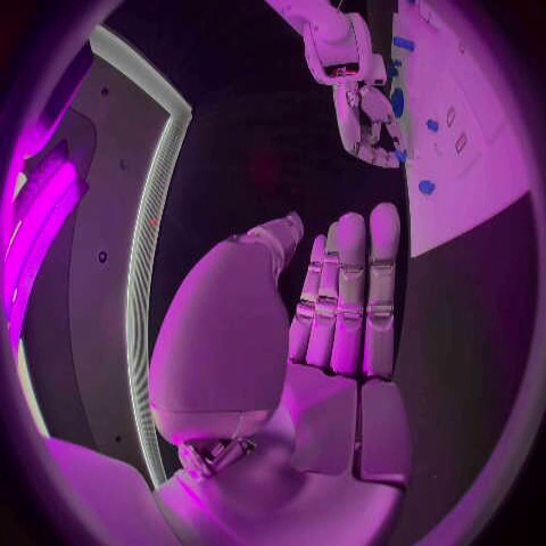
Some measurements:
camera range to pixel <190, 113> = 1.5 m
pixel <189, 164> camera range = 1.2 m
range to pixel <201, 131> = 1.2 m
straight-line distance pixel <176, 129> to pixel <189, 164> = 0.8 m
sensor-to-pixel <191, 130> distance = 1.3 m
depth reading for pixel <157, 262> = 1.2 m
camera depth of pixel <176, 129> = 1.4 m
